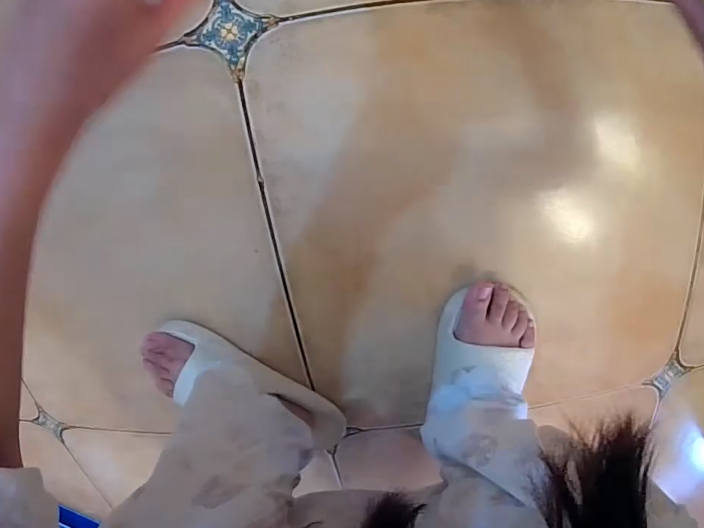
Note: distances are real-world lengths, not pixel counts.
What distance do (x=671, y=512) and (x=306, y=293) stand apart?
16.32 inches

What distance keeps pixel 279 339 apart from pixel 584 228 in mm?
372

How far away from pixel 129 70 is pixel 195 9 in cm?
25.4

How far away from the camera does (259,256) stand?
1.630 feet

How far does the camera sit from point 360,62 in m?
0.393

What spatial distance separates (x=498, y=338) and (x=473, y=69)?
27.6 cm

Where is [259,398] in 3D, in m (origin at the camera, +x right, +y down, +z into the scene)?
(-0.102, 0.148, 0.488)

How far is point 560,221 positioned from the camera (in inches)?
18.28

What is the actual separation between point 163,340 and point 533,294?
1.412 ft

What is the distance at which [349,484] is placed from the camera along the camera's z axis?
0.651 meters

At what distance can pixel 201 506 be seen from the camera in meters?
0.278

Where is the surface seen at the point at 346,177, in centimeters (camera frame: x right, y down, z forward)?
(-0.5, -8.5, 45.1)

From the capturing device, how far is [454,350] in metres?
0.489

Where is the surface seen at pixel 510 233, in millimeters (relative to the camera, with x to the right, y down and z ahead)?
(169, -32, 473)

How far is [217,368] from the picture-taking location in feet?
1.564

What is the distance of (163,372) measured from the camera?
518 mm

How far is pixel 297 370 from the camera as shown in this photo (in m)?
0.558

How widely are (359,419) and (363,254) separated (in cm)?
23.5
